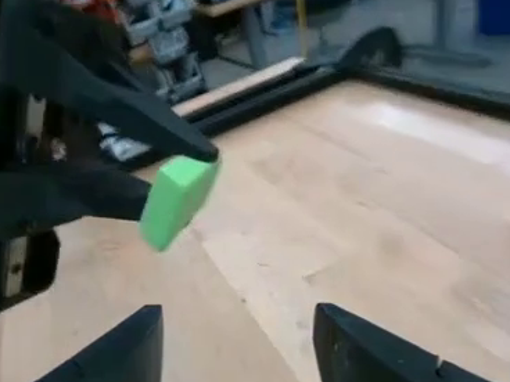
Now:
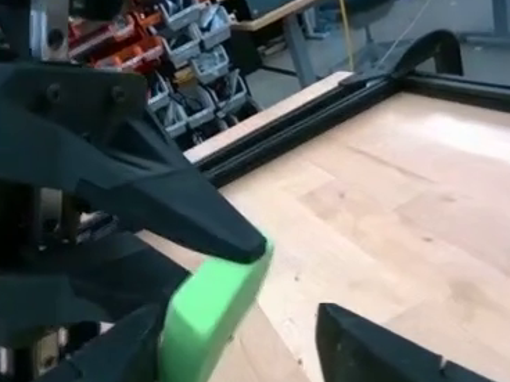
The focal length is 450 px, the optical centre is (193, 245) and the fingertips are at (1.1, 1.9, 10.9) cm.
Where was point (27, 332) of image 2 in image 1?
[9, 227]
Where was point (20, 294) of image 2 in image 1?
[12, 190]
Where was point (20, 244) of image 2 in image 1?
[7, 155]
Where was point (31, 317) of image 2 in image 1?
[19, 211]
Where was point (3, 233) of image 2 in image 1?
out of view
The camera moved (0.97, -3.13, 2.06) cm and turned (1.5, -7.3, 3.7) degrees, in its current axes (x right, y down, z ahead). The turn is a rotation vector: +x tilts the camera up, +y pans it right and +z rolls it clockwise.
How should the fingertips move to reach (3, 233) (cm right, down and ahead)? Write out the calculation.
In image 1: out of view, so can't triangulate
Depth by eye ~ 14.7 cm
Right of the camera = (x - centre x) * depth / focal length = (3 - 193) * 14.7 / 450 = -6.2 cm
Down from the camera = (y - centre y) * depth / focal length = (233 - 245) * 14.7 / 450 = -0.4 cm
From the fingertips = (right, down, depth) - fingertips = (-6.2, -0.4, 14.7) - (1.1, 1.9, 10.9) = (-7.3, -2.3, 3.8) cm
Is that point where the fingertips would close? no
